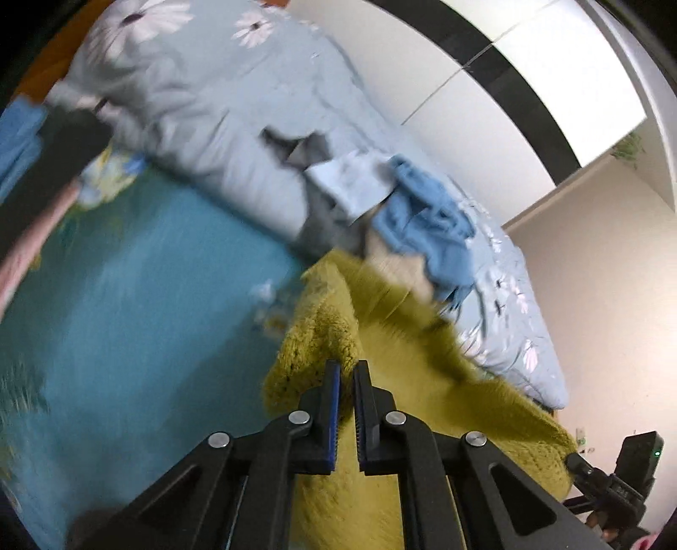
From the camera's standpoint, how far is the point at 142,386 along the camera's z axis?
0.198 metres

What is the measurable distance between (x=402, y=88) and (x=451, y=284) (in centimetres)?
139.6

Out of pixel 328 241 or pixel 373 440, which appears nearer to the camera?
pixel 373 440

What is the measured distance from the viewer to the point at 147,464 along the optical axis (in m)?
0.162

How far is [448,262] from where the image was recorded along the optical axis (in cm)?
41.0

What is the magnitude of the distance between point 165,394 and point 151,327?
0.248 ft

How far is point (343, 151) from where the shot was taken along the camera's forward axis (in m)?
0.615

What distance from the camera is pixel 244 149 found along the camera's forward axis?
336 millimetres

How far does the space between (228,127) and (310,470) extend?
441 millimetres

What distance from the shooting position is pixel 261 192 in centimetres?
35.0

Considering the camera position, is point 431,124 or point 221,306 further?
point 431,124

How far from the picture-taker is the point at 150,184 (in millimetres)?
295

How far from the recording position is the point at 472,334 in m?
0.520

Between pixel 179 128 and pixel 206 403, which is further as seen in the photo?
pixel 179 128

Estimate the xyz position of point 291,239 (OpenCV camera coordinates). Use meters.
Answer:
(-0.074, -0.083, 0.380)

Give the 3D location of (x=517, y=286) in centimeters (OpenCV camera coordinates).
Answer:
(77.0, -3.9, 95.9)

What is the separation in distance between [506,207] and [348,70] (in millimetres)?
1397

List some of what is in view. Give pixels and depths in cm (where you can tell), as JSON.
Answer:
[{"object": "blue floral bedspread", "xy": [127, 322], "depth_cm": 21.4}, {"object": "olive-green knit sweater", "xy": [427, 381]}, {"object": "rolled pale-blue floral quilt", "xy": [220, 126], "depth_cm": 31.2}]
